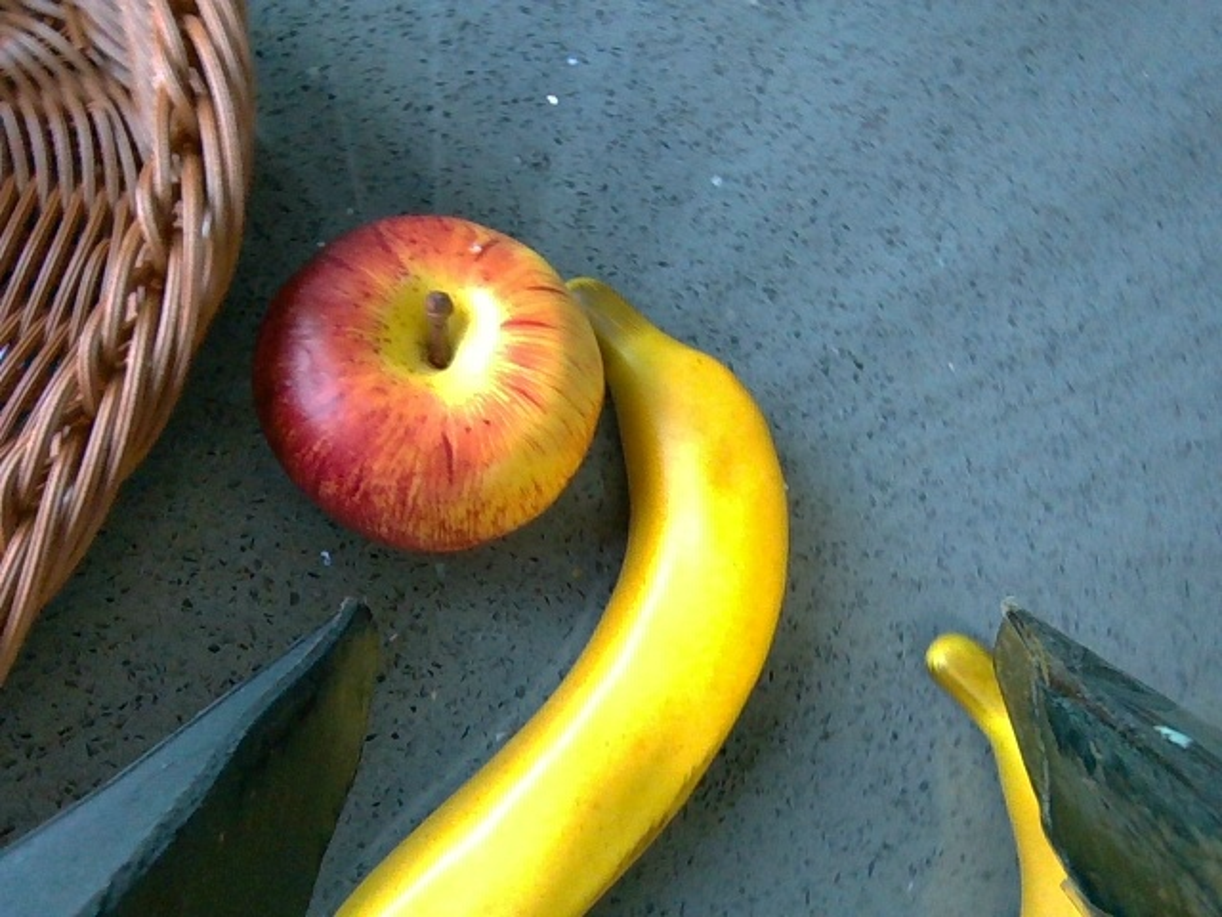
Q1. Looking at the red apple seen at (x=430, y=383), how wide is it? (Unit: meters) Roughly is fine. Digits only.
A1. 0.07

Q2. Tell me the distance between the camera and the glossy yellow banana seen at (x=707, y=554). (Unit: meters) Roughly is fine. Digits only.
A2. 0.17

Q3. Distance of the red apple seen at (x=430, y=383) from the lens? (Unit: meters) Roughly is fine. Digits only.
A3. 0.15

